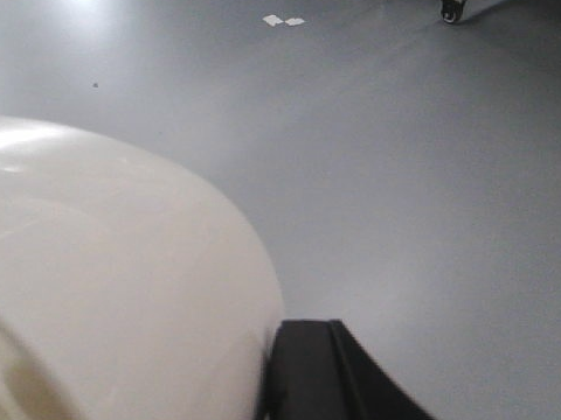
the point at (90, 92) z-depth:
1.8 metres
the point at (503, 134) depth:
1.6 metres
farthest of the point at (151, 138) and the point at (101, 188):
The point at (151, 138)
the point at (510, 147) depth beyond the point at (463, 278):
0.3 metres
